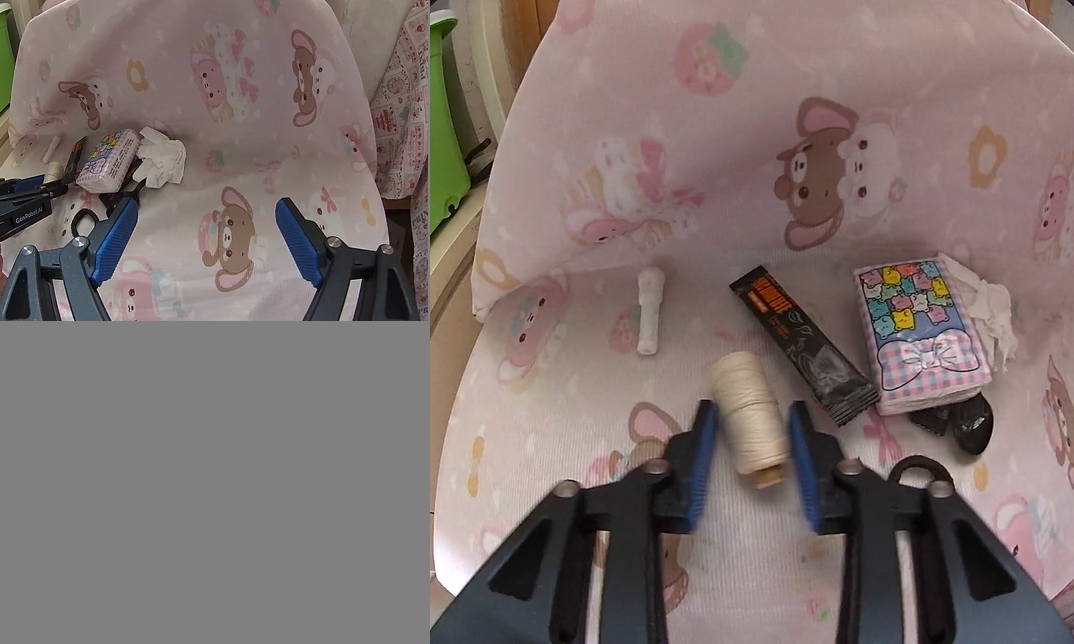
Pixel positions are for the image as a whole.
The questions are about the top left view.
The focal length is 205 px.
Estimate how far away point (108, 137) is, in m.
0.221
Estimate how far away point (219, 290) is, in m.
0.134
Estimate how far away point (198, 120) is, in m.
0.219
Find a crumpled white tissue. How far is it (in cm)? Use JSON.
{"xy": [162, 157], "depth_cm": 20.8}
